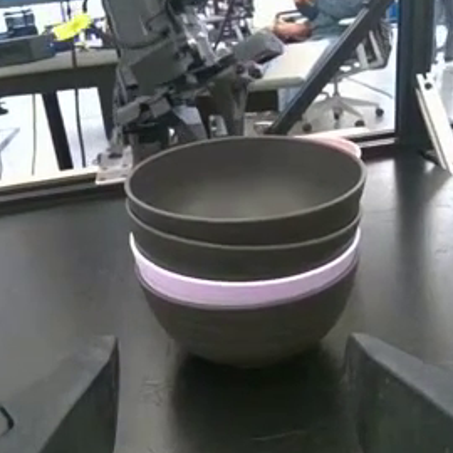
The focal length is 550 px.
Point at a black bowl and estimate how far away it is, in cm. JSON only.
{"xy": [202, 260], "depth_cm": 30.1}
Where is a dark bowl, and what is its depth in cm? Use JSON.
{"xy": [250, 338], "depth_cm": 32.0}
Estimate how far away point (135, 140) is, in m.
0.75
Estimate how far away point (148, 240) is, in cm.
31.8
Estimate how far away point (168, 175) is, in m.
0.40
